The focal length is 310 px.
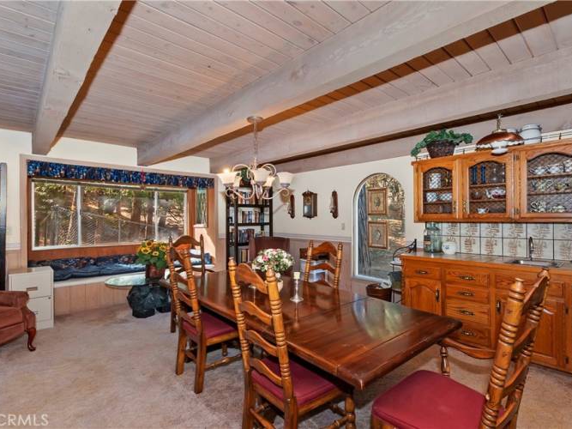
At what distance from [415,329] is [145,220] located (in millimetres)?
5052

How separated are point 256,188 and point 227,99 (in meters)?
0.82

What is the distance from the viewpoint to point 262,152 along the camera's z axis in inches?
173

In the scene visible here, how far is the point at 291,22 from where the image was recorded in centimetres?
170

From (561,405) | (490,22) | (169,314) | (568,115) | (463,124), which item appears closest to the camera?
(490,22)

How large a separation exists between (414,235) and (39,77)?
3895 millimetres

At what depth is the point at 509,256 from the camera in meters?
3.03

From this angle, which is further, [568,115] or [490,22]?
[568,115]

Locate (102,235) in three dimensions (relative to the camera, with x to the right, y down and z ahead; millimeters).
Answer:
(-2958, 341, 5175)

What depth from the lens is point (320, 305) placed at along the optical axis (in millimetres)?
2081

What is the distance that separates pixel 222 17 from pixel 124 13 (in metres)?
0.50

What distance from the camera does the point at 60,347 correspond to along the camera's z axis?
314 cm

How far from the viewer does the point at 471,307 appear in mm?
2814

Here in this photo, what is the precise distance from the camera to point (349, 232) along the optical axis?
15.0 feet

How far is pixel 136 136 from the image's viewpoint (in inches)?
161

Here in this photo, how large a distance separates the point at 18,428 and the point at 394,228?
3.98 meters

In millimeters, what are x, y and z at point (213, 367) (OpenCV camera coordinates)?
(-545, 1166, 2407)

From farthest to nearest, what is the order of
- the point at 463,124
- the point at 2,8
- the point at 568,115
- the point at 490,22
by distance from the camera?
the point at 463,124 → the point at 568,115 → the point at 2,8 → the point at 490,22

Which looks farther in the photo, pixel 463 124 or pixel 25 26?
pixel 463 124

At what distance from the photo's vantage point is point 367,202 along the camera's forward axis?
4.48 m

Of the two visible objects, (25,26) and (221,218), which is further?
(221,218)

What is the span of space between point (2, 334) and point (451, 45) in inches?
165

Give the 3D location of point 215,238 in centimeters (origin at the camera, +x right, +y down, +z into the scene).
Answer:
(-125, 42, 565)
